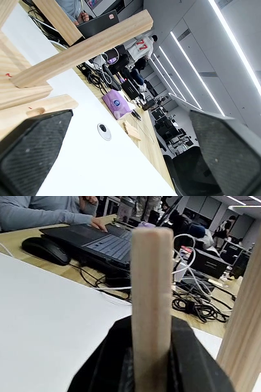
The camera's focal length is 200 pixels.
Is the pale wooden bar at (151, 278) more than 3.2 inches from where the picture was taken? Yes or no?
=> no
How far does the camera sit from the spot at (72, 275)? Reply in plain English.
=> Roughly 19.3 inches.
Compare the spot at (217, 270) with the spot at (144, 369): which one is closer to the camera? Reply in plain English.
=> The spot at (144, 369) is the nearer one.
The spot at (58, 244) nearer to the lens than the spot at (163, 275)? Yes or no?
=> no
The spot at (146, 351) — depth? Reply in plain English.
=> Looks like 2.6 inches.
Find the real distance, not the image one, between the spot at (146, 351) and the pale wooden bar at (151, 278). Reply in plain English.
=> roughly 1.0 inches
